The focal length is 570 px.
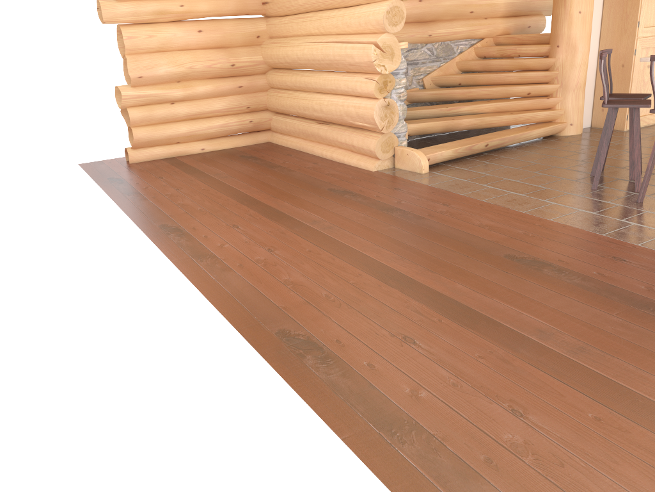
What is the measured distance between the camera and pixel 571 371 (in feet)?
9.42

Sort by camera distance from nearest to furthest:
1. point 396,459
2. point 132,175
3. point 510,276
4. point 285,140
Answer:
point 396,459, point 510,276, point 132,175, point 285,140

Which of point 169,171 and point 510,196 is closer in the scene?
point 510,196

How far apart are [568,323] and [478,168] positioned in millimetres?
3916

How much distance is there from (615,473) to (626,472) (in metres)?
0.04

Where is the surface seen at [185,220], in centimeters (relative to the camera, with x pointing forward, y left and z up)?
(571, 143, 25)

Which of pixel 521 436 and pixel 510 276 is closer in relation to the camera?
pixel 521 436

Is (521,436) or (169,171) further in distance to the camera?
(169,171)

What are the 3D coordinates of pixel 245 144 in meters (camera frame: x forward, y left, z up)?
(9.43, 1.37, 1.69)

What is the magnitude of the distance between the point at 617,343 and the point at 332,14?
5.84 m

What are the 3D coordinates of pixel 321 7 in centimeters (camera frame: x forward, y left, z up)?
(766, 8, 322)

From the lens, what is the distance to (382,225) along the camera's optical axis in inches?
205

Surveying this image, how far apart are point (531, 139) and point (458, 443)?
667cm

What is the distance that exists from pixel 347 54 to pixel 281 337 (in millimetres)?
4688

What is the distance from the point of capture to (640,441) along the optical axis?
2381 millimetres

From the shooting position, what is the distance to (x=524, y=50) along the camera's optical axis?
8.60 metres

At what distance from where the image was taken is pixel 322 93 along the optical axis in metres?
8.07

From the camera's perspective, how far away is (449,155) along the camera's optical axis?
7219 millimetres

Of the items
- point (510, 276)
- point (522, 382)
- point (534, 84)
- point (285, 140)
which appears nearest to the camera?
point (522, 382)

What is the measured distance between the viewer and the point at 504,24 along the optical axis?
910 centimetres

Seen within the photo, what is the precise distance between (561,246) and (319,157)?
438 cm

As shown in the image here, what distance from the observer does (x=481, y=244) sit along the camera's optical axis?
4.59 meters

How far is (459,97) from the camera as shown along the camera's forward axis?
8.49 metres
